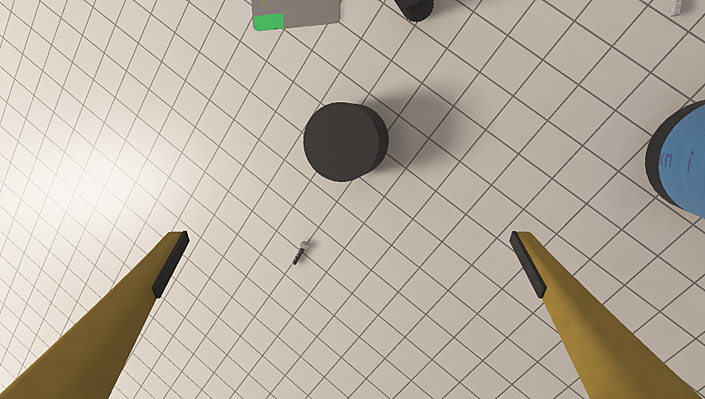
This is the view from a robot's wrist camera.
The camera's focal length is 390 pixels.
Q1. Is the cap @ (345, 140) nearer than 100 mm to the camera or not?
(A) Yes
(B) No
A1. B

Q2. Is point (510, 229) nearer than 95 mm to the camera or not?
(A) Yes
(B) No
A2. B

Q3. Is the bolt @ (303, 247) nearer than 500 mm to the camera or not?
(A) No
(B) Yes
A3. B

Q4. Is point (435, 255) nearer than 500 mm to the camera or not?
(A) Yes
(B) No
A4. A

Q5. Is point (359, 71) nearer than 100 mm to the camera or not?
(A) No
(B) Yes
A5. A

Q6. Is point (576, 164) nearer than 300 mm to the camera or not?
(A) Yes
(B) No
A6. A

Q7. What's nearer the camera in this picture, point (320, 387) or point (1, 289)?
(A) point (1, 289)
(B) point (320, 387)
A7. B

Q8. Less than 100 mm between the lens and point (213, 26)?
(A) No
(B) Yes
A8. A

